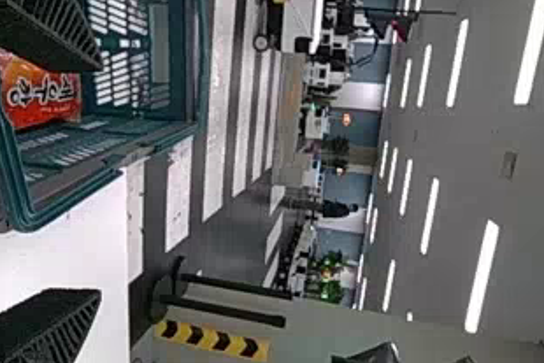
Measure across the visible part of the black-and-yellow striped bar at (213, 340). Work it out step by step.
True size ≈ 79.3 cm
Edges: (155, 328), (268, 353)
Size in the image = √((268 − 155)² + (353 − 328)²) = 116 px
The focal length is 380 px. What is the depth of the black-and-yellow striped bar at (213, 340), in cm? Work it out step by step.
Depth = focal length × true size / size in the image = 380 × 79.3 / 116 = 259.8 cm
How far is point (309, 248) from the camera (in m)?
11.134
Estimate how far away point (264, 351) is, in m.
2.443
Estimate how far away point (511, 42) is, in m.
3.910
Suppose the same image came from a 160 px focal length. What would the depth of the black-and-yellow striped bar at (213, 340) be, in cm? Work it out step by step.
Depth = focal length × true size / size in the image = 160 × 79.3 / 116 = 109.4 cm
